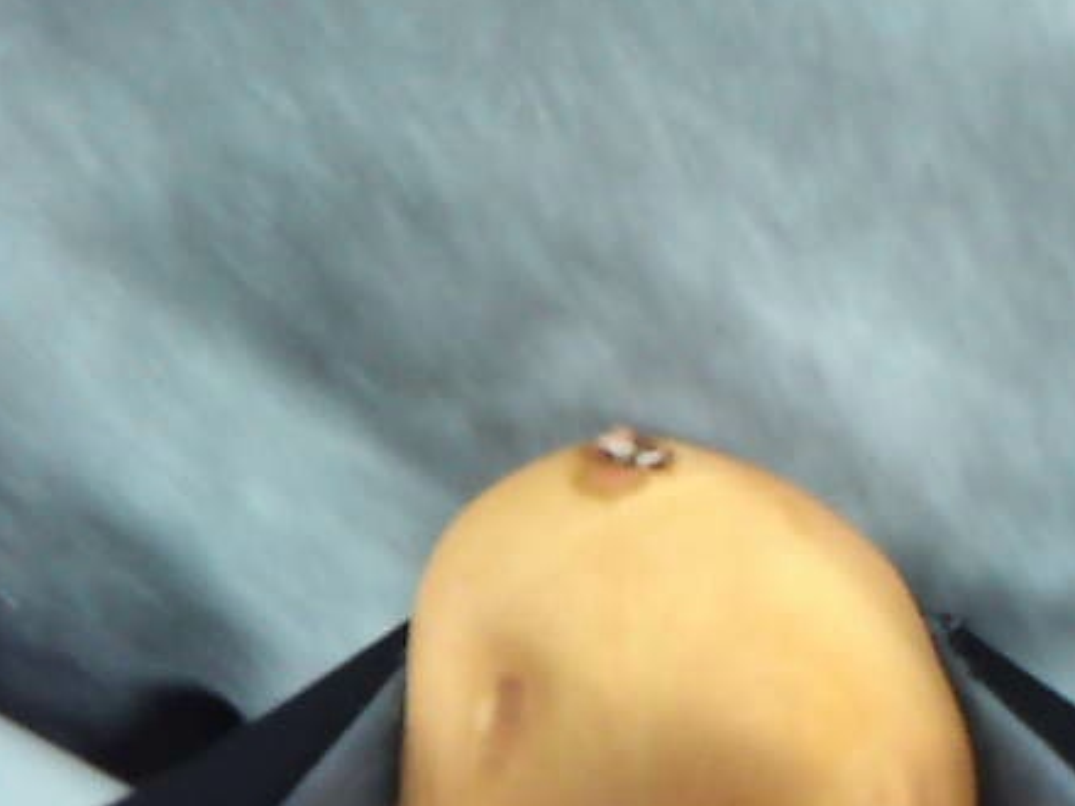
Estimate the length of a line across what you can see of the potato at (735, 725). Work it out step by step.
Real size: about 5.3 cm
Edge pixels: (406, 725), (963, 725)
Apparent size = 963 - 406 = 557 px
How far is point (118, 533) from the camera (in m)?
0.184
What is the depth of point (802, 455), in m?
0.132
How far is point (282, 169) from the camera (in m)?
0.140
